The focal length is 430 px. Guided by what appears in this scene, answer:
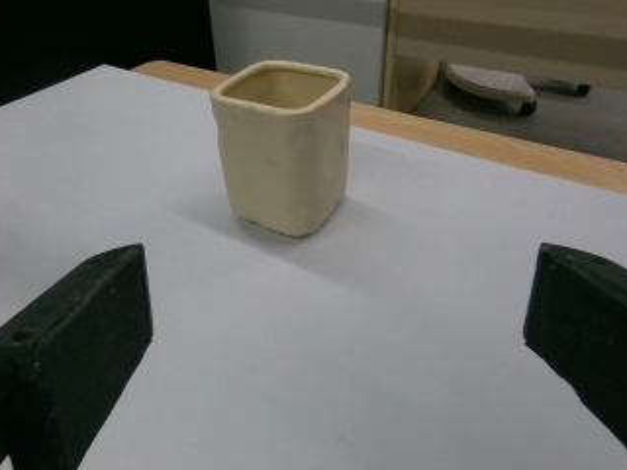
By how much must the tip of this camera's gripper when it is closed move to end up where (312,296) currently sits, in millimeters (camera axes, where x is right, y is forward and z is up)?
(-6, 177, -35)

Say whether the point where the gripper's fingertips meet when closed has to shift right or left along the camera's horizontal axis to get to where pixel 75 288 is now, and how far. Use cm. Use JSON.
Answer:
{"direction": "left", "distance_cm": 4.6}

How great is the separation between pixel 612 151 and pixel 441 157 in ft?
4.941

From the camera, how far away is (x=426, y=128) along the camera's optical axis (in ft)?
1.647

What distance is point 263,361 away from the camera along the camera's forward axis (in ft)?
0.827

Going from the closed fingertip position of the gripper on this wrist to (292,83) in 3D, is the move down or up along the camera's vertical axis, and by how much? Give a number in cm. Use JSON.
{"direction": "up", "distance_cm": 12.5}

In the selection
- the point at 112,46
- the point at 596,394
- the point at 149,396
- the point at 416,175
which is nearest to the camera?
the point at 596,394

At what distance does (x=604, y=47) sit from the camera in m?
1.175

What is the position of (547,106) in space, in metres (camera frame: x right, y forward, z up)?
(0.993, 1.831, 0.545)

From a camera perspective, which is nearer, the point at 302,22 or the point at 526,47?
the point at 526,47

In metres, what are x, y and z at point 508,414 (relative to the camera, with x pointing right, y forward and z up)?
(0.102, 0.226, -0.094)

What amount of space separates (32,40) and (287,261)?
4.656ft

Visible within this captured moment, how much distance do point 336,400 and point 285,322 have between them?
0.061 m

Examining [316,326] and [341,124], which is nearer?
[316,326]

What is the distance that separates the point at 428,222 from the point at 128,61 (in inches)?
62.90

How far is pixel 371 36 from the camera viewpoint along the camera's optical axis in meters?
1.463

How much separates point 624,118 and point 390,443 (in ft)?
6.631

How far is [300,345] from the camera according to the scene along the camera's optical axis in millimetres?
260

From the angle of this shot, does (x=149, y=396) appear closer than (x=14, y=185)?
Yes

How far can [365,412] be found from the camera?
0.228 metres

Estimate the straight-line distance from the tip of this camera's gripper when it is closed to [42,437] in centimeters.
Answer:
7.3

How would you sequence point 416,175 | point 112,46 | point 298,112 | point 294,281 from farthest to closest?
point 112,46 → point 416,175 → point 294,281 → point 298,112

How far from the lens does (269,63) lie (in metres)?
0.326

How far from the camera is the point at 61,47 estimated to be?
1353 millimetres

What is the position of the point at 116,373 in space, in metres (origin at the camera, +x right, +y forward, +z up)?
(-0.036, 0.076, -0.025)

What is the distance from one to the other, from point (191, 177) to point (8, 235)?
159mm

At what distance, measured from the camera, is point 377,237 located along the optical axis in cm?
33.2
